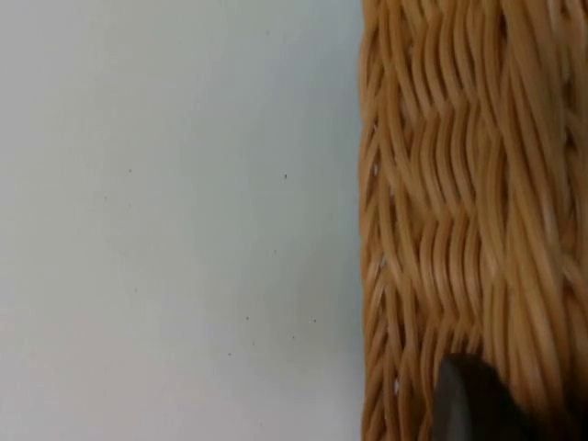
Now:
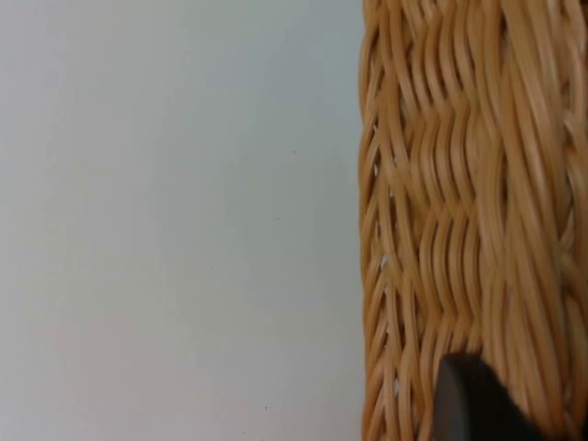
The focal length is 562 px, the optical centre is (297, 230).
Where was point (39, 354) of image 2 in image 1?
out of view
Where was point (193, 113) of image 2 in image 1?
out of view
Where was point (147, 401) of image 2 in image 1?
out of view
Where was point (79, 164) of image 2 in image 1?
out of view
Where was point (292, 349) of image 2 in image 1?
[149, 92]
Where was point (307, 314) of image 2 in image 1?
[164, 49]
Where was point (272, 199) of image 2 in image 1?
out of view
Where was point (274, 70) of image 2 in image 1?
out of view
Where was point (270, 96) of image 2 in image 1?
out of view
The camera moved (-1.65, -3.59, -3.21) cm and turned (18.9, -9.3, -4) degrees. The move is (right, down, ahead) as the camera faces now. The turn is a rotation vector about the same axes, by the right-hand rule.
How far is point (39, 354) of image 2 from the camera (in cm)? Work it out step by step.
In image 1: out of view, so can't triangulate
Depth ≈ 21.0 cm
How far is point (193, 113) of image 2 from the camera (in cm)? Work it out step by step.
In image 1: out of view, so can't triangulate
Depth ≈ 26.5 cm
